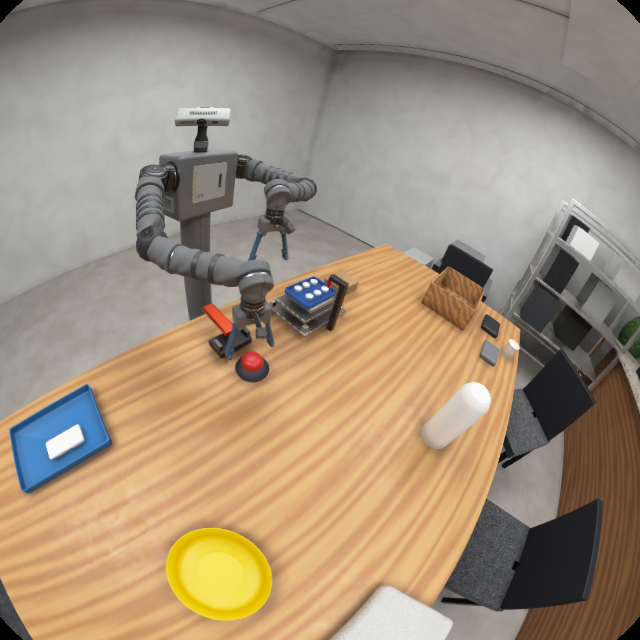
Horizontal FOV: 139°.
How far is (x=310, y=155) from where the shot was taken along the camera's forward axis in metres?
3.817

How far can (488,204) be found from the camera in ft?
8.142

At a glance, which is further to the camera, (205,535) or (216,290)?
(216,290)

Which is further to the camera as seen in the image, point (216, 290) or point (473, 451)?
point (216, 290)

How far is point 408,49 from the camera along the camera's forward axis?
192.6 cm

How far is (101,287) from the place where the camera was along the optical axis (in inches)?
75.98

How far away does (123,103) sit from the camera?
1433mm

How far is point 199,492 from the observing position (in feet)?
1.602

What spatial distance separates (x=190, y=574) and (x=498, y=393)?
1.250m

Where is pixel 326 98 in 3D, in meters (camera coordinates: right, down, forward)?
(0.103, -3.501, 3.127)

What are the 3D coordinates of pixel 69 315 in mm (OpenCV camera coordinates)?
(-2215, -40, 1578)

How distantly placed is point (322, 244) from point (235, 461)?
3.210 m

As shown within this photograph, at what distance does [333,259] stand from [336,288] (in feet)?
6.817

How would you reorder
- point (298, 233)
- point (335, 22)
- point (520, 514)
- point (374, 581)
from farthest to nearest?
point (298, 233), point (335, 22), point (520, 514), point (374, 581)

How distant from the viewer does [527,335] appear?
8.855 ft

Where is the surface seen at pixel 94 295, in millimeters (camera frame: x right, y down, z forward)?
(-2122, -231, 1831)

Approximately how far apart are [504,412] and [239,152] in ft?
12.448

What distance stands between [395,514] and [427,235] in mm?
3355

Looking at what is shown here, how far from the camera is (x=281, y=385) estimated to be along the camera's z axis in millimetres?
789

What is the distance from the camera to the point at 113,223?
7.162 ft

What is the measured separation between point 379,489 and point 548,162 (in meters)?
3.441

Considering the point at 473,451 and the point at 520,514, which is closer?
the point at 473,451

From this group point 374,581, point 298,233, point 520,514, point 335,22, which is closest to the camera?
point 374,581
